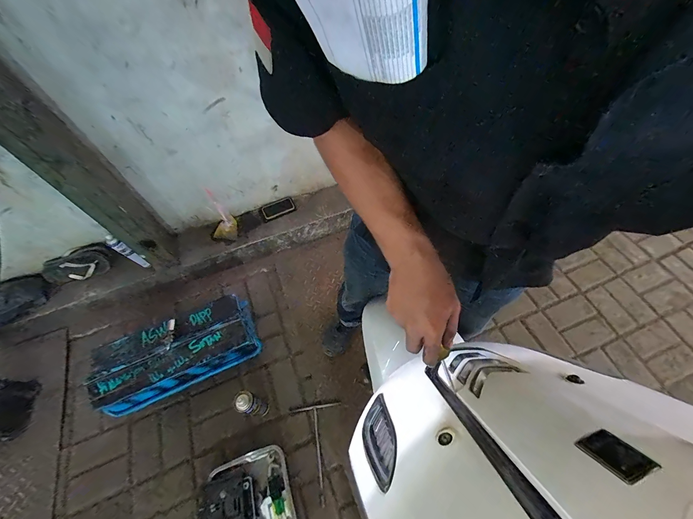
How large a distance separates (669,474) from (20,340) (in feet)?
6.170

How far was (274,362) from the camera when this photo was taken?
1217 millimetres

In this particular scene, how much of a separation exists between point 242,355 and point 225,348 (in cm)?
10.1

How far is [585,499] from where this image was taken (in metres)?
0.233

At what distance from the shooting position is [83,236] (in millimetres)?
1204

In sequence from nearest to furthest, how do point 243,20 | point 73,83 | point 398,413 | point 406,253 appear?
point 406,253
point 398,413
point 73,83
point 243,20

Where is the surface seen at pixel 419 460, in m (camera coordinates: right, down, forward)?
(0.086, 0.238, 0.345)

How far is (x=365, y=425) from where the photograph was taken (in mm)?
463

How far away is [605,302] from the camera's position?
4.147 feet

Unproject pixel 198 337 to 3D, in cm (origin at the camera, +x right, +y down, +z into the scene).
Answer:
(-54.0, 28.3, 106.1)

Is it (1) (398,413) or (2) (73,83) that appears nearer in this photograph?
(1) (398,413)

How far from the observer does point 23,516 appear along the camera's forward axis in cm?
102.4

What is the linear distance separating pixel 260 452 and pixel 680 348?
1.672 metres

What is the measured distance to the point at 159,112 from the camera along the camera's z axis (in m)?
0.979

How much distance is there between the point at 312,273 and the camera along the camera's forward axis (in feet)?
4.599

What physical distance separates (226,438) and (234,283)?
645mm

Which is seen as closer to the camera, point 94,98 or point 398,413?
point 398,413

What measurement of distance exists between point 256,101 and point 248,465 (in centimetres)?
127.3

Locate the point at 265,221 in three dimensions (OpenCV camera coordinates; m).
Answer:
(-0.391, -0.183, 1.401)

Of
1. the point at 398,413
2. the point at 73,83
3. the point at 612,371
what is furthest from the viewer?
the point at 612,371

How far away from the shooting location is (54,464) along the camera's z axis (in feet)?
3.615

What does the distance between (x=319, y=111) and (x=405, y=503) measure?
0.430 meters

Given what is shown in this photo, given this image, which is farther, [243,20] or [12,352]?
[12,352]
